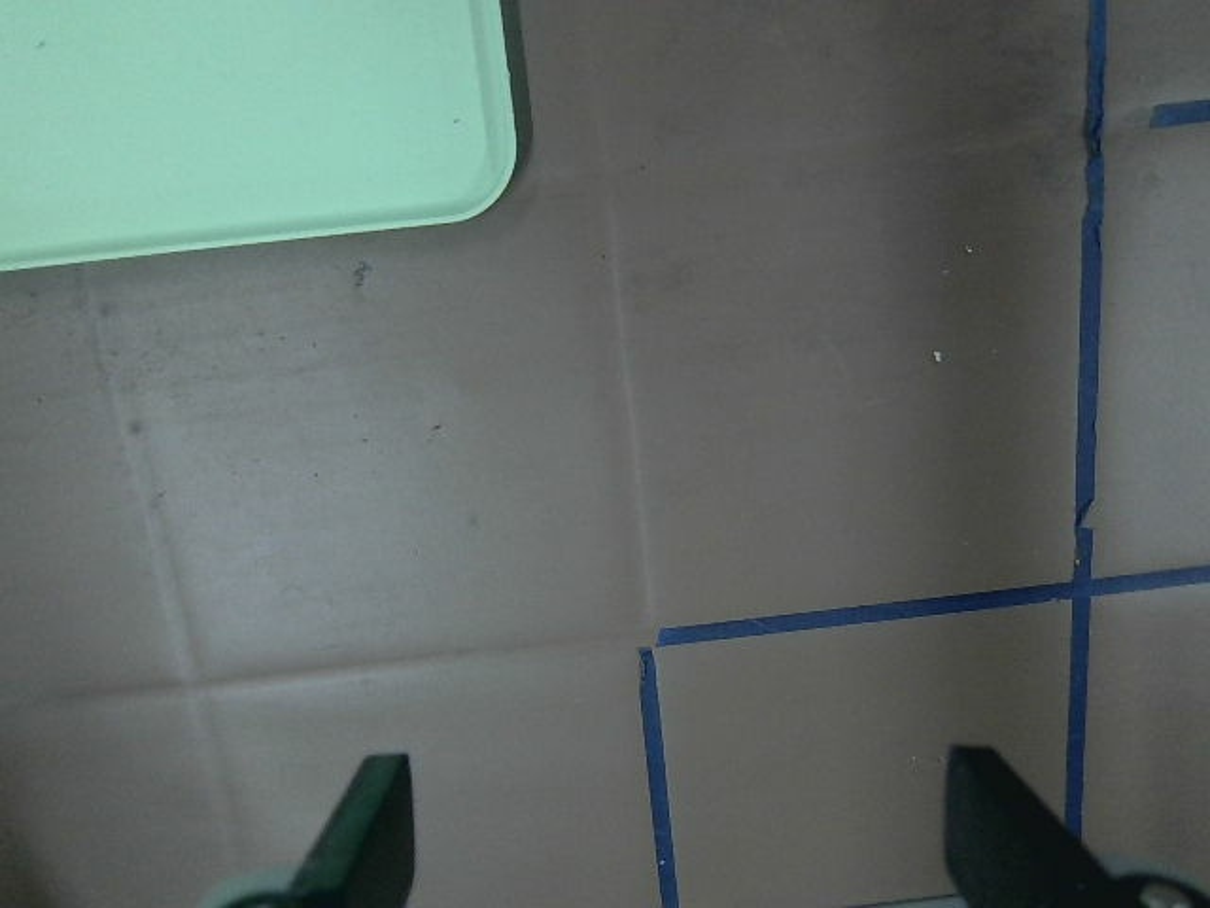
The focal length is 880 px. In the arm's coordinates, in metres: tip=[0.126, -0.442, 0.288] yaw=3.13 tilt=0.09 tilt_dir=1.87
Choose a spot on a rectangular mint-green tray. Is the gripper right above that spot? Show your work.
Rectangular mint-green tray: at (171, 123)
Spot straight below the gripper: (621, 464)
Offset right in the image: about -0.200 m
Offset up in the image: about 0.165 m
Image right, in the arm's axes = (cos(yaw), sin(yaw)) = (cos(3.13), sin(3.13)) = (-1.000, 0.012)
Image up, in the arm's axes = (-sin(yaw), cos(yaw)) = (-0.012, -1.000)
Move = offset right * image right + offset up * image up = -0.200 * (-1.000, 0.012) + 0.165 * (-0.012, -1.000) = (0.198, -0.167) m
Target = tip + move = (0.126, -0.442) + (0.198, -0.167) = (0.324, -0.609) m
Distance to move = sqrt(0.198^2 + (-0.167)^2) = 0.259 m
Lined up (within 0.02 m)? 0.259 >= 0.02, so no
